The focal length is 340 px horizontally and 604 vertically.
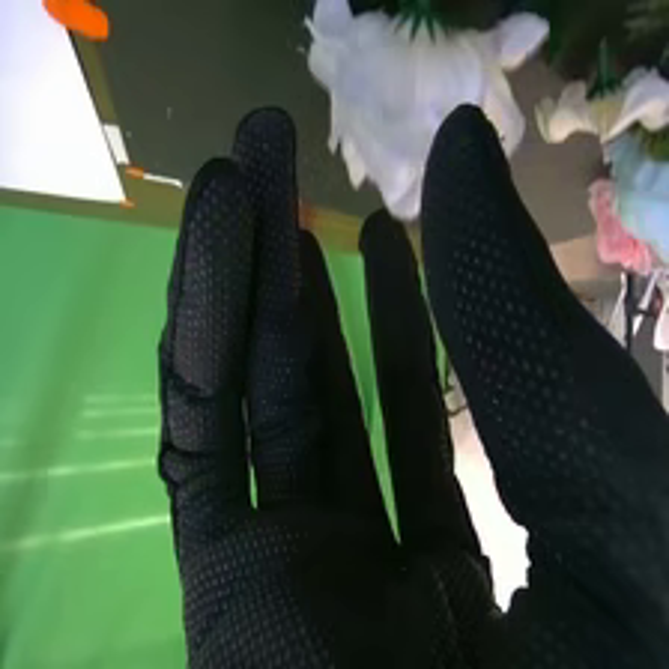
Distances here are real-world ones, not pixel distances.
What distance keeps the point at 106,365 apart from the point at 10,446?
0.243 metres

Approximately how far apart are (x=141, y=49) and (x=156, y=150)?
0.264ft

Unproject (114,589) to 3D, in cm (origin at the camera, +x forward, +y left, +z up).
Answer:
(103.7, 69.1, -45.0)

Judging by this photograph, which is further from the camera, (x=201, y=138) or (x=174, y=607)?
(x=174, y=607)

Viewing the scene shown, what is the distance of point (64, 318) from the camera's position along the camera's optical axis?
3.165ft

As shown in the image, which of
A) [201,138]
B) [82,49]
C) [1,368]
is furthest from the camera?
[1,368]

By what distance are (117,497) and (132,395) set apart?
0.180m

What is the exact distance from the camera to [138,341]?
3.485ft

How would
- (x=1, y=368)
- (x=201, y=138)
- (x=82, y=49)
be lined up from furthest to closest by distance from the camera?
(x=1, y=368) → (x=201, y=138) → (x=82, y=49)

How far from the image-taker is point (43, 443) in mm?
944

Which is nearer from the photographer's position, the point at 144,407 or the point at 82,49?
the point at 82,49

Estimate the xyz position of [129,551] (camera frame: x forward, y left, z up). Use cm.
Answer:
(105.6, 65.6, -38.9)

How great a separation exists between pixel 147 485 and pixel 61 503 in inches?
8.64

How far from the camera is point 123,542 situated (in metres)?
1.047

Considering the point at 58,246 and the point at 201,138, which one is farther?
the point at 58,246

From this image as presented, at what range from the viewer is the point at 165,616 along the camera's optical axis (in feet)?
3.644

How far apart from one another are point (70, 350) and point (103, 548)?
34.9 cm

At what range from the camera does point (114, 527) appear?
103.5 cm

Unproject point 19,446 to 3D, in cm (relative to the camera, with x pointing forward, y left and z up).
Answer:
(91.8, 87.3, -17.7)

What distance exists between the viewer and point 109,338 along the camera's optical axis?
1.022m

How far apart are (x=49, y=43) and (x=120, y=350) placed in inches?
41.83

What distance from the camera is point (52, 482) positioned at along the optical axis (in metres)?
0.956

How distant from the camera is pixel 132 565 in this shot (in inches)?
41.79
